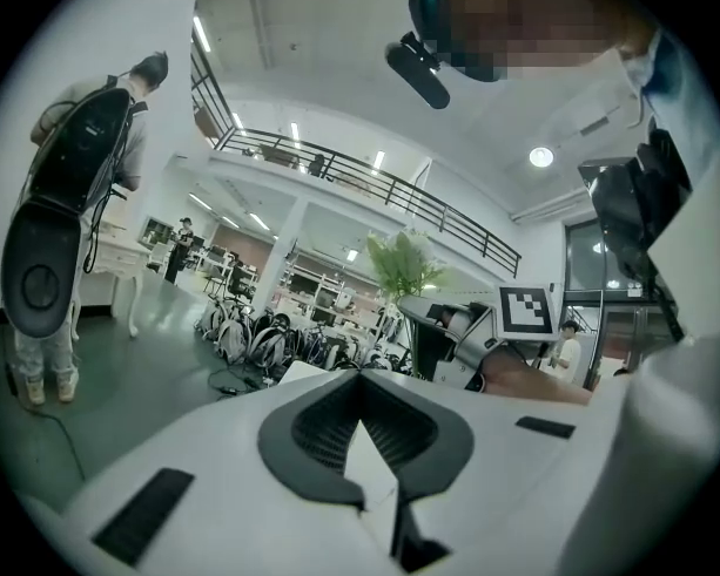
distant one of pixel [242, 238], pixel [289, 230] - Pixel [242, 238].
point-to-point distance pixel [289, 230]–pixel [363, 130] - 3.86 metres.
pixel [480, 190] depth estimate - 3.64 metres.
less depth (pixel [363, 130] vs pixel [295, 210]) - Pixel [295, 210].
